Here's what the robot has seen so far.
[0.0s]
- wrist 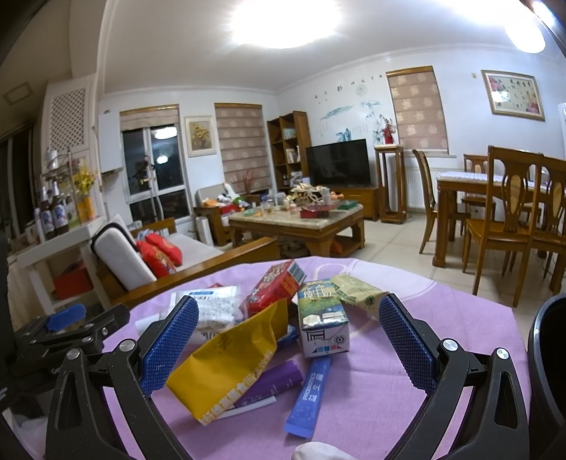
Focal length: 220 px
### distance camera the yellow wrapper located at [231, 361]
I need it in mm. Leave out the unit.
172

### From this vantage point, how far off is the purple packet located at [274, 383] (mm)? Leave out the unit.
169

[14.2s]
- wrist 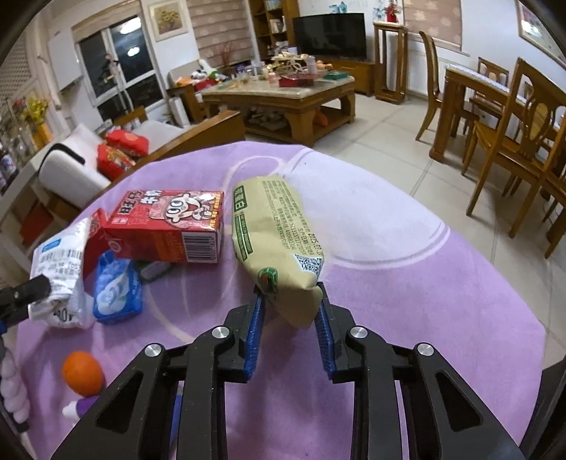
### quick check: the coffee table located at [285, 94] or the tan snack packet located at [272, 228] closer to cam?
tan snack packet

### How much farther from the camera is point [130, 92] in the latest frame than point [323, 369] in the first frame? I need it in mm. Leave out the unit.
2111

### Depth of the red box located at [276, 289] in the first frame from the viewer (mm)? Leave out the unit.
264

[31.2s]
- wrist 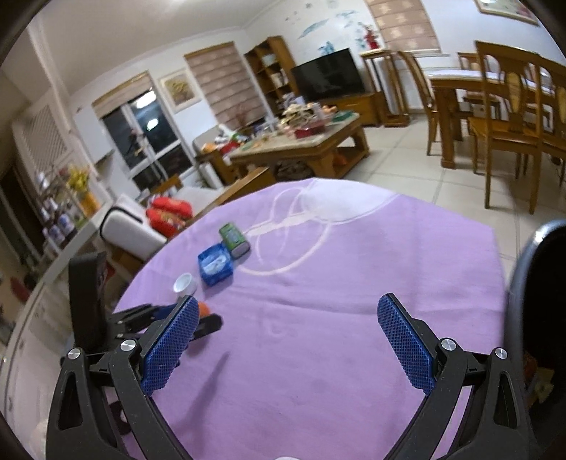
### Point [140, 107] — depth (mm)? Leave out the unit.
2784

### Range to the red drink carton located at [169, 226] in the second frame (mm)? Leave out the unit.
126

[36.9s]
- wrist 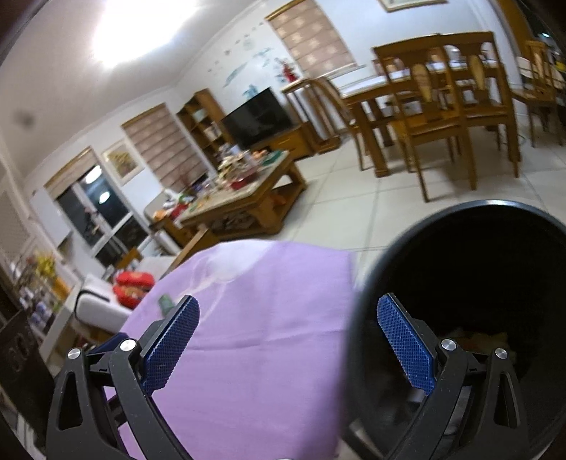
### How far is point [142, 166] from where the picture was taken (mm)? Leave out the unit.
3432

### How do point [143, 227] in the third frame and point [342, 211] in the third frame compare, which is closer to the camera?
point [342, 211] in the third frame

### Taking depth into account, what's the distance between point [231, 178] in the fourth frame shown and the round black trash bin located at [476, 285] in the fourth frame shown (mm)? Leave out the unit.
2312

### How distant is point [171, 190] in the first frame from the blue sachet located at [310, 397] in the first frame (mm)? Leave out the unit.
3939

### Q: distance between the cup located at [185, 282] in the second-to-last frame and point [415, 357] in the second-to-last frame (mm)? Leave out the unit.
323

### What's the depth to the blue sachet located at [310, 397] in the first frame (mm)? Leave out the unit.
156

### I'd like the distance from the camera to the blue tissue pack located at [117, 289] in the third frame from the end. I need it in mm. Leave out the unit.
135

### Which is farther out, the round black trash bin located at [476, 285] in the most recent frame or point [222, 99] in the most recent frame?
point [222, 99] in the most recent frame

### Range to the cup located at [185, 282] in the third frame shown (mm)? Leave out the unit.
315

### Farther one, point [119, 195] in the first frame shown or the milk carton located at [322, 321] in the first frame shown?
point [119, 195] in the first frame shown

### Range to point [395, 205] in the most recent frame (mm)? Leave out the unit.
1466

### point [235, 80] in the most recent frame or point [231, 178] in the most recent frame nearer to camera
point [231, 178] in the most recent frame

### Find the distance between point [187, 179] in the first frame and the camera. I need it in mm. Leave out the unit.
3600

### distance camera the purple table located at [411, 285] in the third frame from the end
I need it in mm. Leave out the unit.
125

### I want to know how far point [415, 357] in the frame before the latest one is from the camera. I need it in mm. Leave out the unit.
64

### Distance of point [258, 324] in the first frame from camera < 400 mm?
yes

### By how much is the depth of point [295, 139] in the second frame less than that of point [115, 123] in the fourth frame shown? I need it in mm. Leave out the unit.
1333

